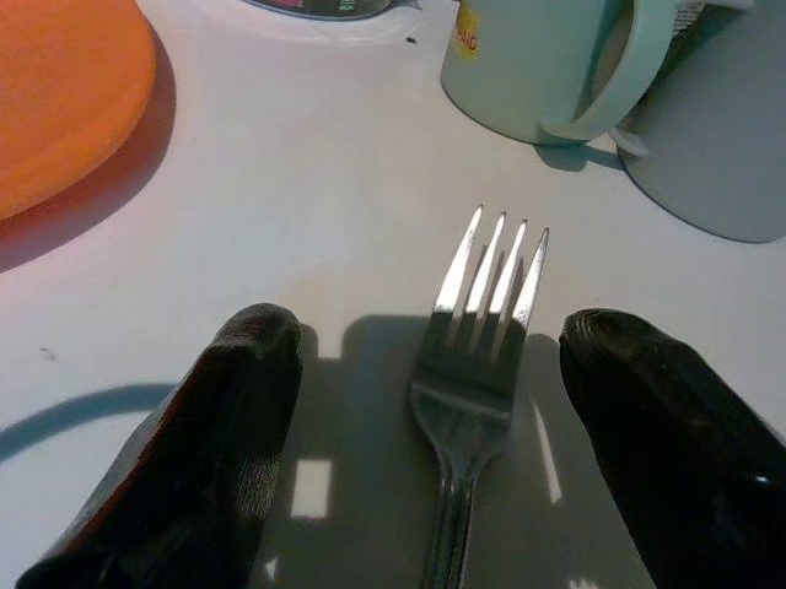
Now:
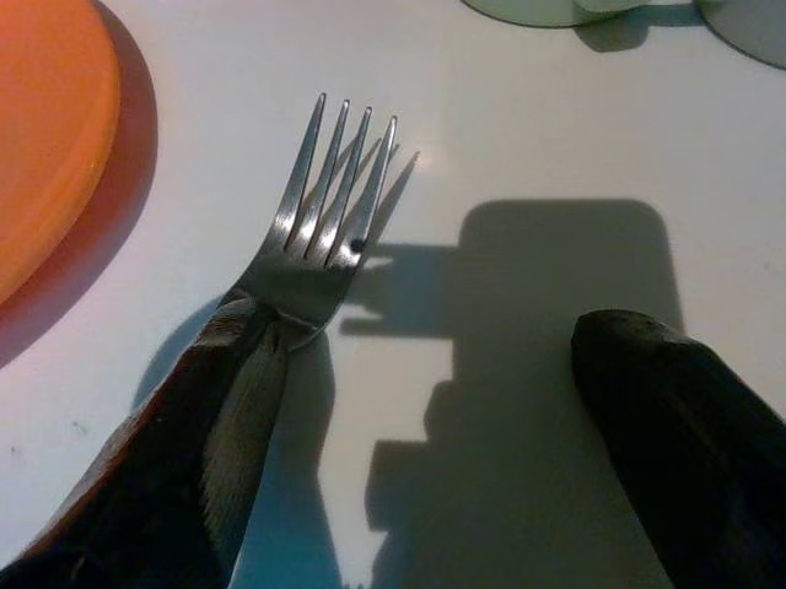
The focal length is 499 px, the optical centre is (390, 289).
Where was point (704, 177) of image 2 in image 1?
[613, 273]
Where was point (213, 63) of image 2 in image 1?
[239, 85]
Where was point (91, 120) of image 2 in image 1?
[130, 93]
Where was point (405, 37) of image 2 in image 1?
[404, 114]
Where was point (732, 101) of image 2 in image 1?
[638, 227]
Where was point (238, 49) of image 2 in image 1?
[263, 81]
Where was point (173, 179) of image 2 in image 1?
[187, 162]
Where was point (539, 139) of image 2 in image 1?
[497, 215]
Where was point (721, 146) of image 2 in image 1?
[627, 255]
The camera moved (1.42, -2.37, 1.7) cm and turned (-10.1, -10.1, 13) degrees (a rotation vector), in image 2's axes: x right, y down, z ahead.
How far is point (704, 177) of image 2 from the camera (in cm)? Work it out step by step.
In image 1: (613, 273)
Lens distortion: small
Corrected for the turn = (613, 273) rotated by (10.1, 10.1, -13) degrees = (716, 109)
Parallax in y = 109 - 177 = -68 px
Pixels from centre = 109 - 289 = -180 px
Depth = (focal length × move down - pixels from centre × move ahead) / parallax = (499 × (-2.37) - (-180) × 1.7) / (-68) = (-1182.63 - (-306)) / (-68) = -876.63 / (-68) = 12.9 cm
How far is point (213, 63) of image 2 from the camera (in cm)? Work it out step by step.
In image 1: (239, 85)
Lens distortion: small
Corrected for the turn = (239, 85) rotated by (10.1, 10.1, -13) degrees = (269, 19)
Parallax in x = 269 - 213 = 56 px
Pixels from centre = 269 - 390 = -121 px
Depth = (focal length × move right - pixels from centre × move ahead) / parallax = (499 × 1.42 - (-121) × 1.7) / 56 = (708.58 - (-205.7)) / 56 = 914.28 / 56 = 16.3 cm
